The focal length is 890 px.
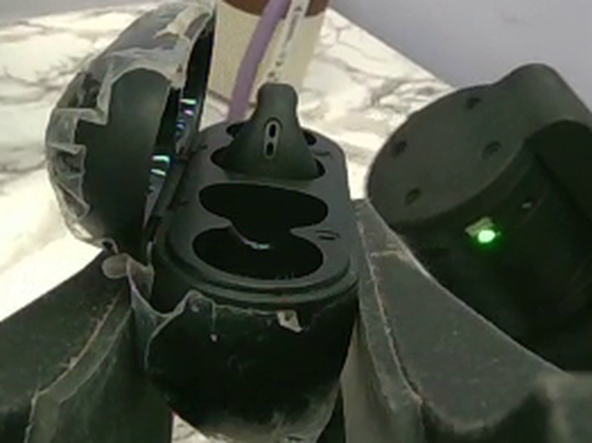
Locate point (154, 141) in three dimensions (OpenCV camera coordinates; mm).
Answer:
(-15, -9, 95)

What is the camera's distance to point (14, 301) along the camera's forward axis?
52.2cm

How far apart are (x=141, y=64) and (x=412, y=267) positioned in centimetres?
4.3

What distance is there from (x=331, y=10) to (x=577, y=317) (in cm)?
75.5

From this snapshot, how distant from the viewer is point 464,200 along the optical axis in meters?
0.25

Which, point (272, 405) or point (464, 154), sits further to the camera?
point (464, 154)

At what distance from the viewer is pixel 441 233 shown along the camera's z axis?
0.26m

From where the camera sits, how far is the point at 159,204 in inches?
4.18

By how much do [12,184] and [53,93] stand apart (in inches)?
5.15

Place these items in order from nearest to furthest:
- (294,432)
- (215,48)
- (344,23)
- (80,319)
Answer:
(294,432), (80,319), (215,48), (344,23)

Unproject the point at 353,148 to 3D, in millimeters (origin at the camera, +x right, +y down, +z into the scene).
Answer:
(49, -63, 752)

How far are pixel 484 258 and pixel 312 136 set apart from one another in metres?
0.14

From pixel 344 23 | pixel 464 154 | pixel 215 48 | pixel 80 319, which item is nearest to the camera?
pixel 80 319

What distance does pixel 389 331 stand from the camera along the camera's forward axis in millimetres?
92

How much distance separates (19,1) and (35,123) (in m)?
0.19

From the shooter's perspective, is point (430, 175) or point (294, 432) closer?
point (294, 432)

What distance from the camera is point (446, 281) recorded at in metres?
0.27

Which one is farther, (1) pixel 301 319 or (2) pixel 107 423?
(1) pixel 301 319

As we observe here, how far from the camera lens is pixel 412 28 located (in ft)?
3.21

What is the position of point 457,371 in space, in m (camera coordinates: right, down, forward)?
(0.014, 0.013, 0.081)

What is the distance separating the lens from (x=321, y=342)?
0.09m

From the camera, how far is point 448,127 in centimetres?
27.5
